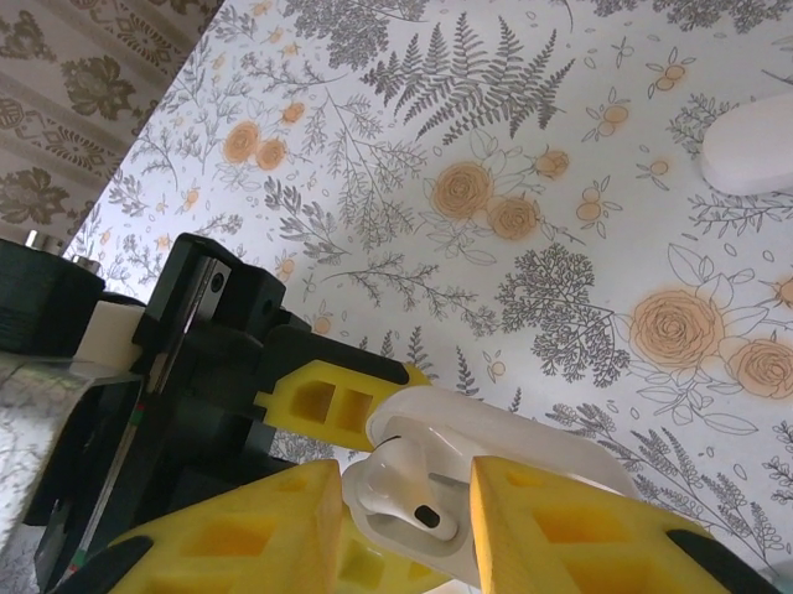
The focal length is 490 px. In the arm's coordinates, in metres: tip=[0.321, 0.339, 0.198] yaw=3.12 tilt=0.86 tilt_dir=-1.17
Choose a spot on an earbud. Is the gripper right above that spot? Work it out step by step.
Earbud: pixel (399, 483)
Spot straight below the gripper: (430, 478)
Offset right in the picture ≈ -0.006 m
Offset up in the picture ≈ 0.000 m
Picture right, in the arm's axes = (cos(yaw), sin(yaw)) = (cos(3.12), sin(3.12)) = (-1.000, 0.022)
Picture up, in the arm's axes = (-sin(yaw), cos(yaw)) = (-0.022, -1.000)
Move = offset right × picture right + offset up × picture up = -0.006 × (-1.000, 0.022) + 0.000 × (-0.022, -1.000) = (0.006, 0.000) m
Goal = tip + move = (0.321, 0.339) + (0.006, 0.000) = (0.327, 0.339) m
Distance to move = √(0.006² + 0.000²) = 0.006 m
Lined up (within 0.02 m)? 0.006 < 0.02, so yes
